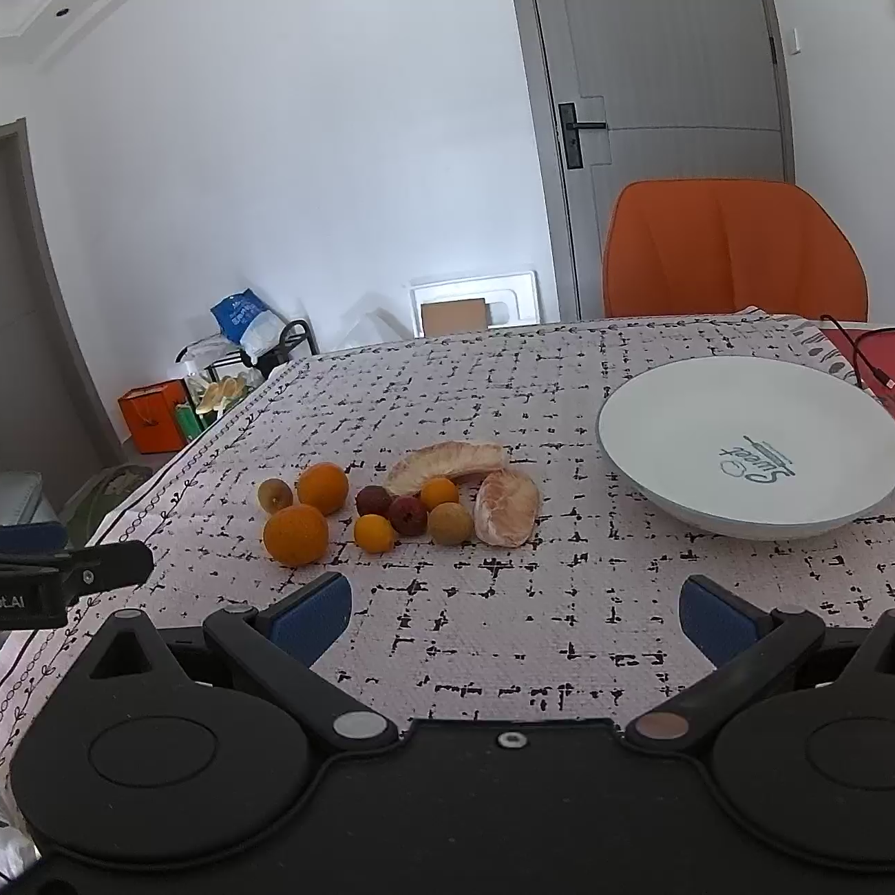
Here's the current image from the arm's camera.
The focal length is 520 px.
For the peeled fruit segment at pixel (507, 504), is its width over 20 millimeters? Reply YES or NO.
YES
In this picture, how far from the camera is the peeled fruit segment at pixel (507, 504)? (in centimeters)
30.4 centimeters
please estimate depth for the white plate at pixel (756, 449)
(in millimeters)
325 millimeters
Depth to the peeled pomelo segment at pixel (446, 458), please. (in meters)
0.350 meters
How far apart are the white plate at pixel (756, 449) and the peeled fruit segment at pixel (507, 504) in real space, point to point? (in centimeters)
17.5 centimeters
